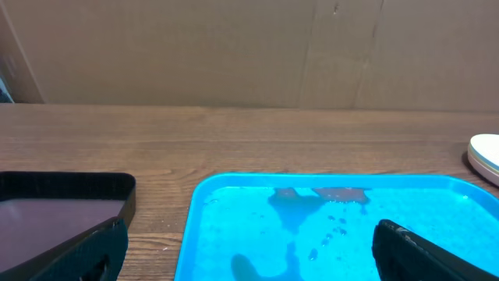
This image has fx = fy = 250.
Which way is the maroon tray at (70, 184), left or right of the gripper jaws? left
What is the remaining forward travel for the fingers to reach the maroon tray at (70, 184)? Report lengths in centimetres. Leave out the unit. 18.7
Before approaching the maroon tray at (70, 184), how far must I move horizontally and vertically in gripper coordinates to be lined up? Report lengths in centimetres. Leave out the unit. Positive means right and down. -22.4, 11.5
